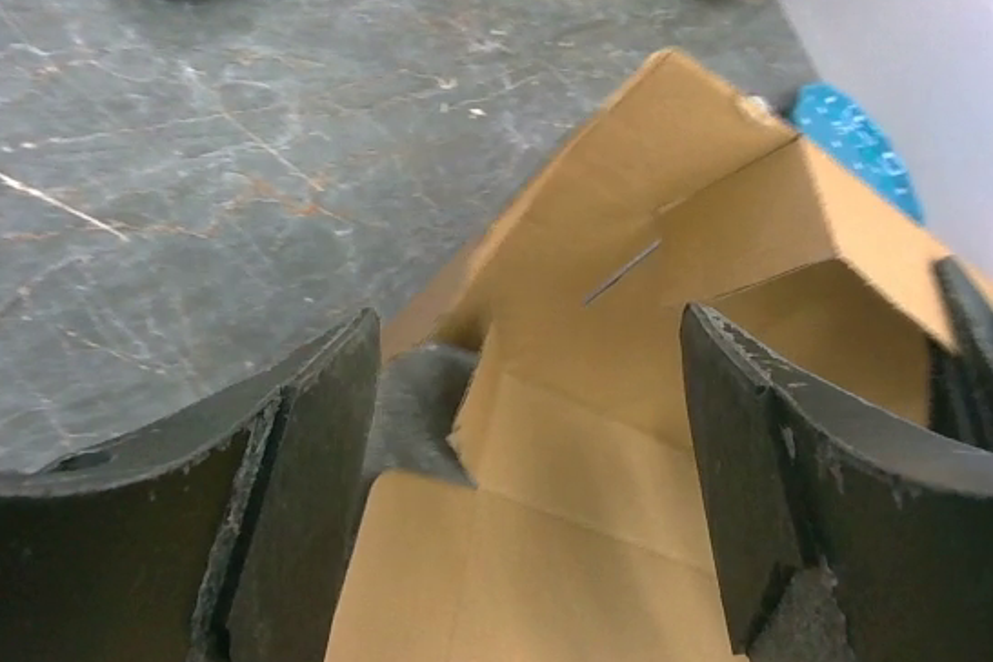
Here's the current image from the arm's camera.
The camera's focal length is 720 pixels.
* **remaining stroke from the gripper tips to the box at (x=570, y=562):** 0.4in.
* **lateral correction for the box at (x=570, y=562):** 0.6in right.
